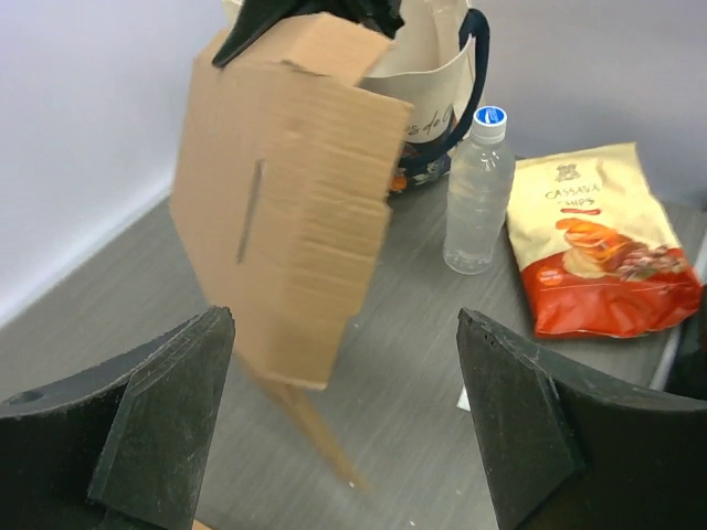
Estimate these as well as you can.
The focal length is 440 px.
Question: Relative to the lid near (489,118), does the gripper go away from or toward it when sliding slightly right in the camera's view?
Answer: toward

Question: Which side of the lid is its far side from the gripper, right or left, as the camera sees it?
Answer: right

